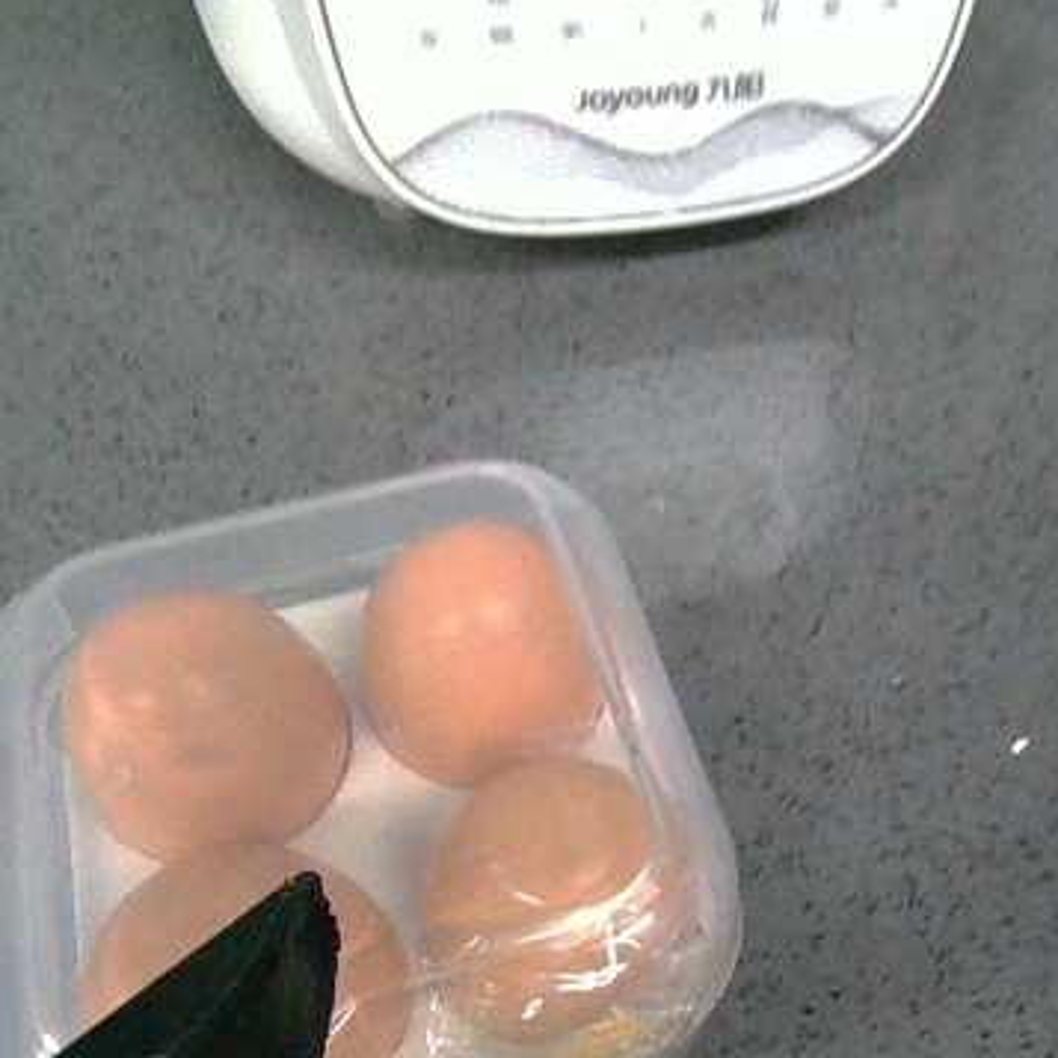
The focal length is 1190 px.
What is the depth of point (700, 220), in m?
0.306
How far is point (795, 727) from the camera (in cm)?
24.7
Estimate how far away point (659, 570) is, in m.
0.267
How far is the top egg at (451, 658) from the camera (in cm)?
18.7
